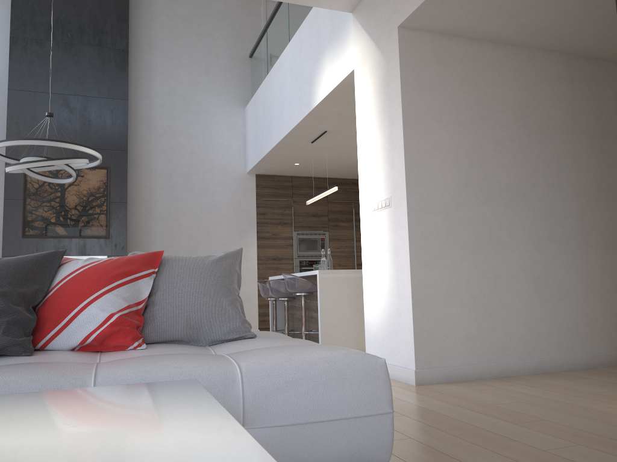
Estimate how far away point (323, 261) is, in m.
5.874
